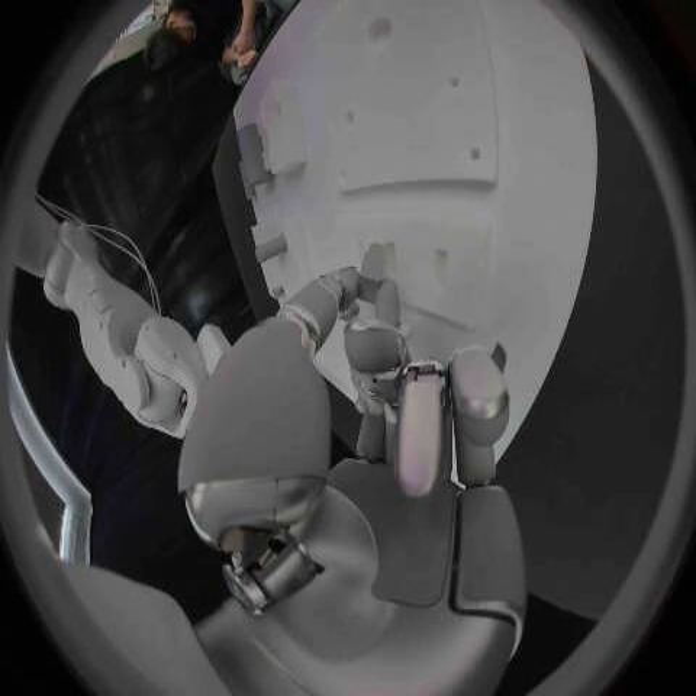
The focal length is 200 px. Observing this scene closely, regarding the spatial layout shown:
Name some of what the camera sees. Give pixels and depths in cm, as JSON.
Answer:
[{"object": "plate", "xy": [479, 190], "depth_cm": 7.7}]

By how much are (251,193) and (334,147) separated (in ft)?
0.591

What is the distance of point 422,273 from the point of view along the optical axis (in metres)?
0.120

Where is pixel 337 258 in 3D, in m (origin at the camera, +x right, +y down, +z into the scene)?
(-0.012, -0.067, 0.173)

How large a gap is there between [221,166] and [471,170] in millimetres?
473

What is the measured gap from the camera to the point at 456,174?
77mm

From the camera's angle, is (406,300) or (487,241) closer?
(487,241)

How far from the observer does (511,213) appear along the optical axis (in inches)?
2.77

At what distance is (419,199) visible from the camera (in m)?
0.103

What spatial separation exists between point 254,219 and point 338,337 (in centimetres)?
22.3

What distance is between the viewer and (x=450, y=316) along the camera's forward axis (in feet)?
0.383

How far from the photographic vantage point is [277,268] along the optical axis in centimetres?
25.8

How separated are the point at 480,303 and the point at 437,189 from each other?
0.059m

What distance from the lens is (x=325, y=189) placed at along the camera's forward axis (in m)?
0.151

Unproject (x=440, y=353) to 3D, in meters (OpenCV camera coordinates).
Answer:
(0.067, 0.002, 0.140)

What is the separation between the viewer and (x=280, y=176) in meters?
0.184

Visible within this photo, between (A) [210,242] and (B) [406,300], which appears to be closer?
(B) [406,300]

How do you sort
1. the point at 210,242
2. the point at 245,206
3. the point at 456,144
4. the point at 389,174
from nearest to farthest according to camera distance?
the point at 456,144
the point at 389,174
the point at 245,206
the point at 210,242
